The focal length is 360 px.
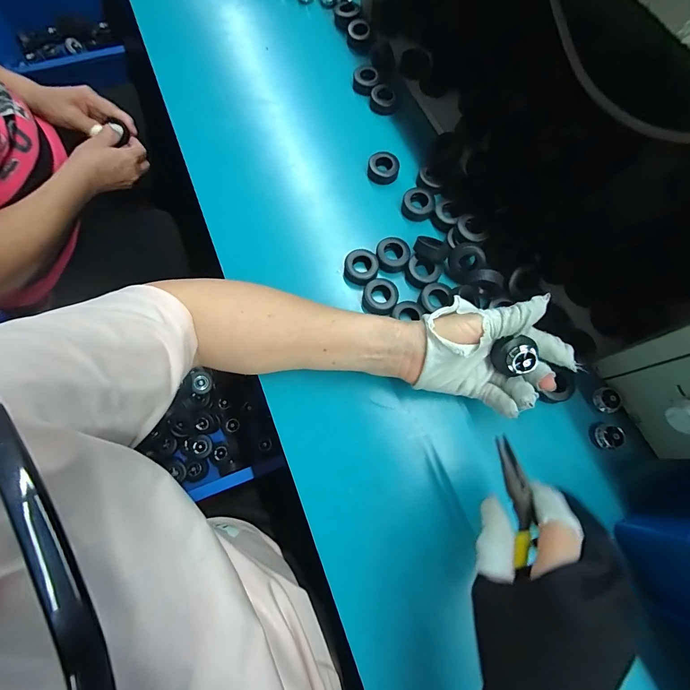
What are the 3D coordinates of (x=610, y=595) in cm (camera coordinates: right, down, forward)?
(14.0, 13.2, 18.9)

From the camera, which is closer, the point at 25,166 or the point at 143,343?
the point at 143,343

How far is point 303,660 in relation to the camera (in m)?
0.334

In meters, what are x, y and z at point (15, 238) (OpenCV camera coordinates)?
(-0.431, -0.140, 0.469)

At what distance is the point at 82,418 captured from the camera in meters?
0.210

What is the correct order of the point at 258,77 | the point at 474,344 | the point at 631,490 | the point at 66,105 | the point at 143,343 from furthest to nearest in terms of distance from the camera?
the point at 66,105
the point at 258,77
the point at 631,490
the point at 474,344
the point at 143,343

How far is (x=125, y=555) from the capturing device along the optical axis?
235 mm

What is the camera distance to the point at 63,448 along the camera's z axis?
0.184 metres

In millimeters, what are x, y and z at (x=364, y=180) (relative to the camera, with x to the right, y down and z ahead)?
(24, -199, 434)

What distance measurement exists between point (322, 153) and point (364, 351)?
0.283 m

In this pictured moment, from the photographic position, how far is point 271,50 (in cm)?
49.6

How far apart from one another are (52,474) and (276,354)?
177 millimetres

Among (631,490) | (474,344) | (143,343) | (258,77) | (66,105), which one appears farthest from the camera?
(66,105)

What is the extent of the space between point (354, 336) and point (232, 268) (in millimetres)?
179

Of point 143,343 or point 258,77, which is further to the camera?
point 258,77

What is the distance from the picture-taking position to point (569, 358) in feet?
1.018

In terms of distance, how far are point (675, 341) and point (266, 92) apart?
20.62 inches

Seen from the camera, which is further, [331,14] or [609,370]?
[331,14]

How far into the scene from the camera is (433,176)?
1.410 ft

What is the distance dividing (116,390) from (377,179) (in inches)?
13.97

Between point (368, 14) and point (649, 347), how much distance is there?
53.5 centimetres

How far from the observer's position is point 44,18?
0.811 meters

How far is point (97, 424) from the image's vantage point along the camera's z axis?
0.725ft
